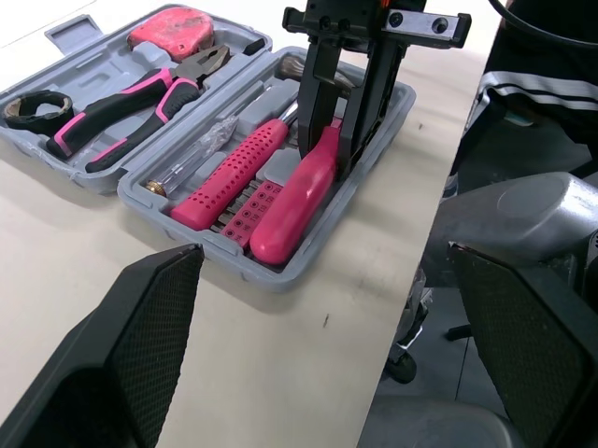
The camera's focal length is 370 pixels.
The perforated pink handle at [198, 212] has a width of 0.020m.
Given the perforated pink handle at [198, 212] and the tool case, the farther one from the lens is the tool case.
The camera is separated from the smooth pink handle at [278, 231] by 0.187m.
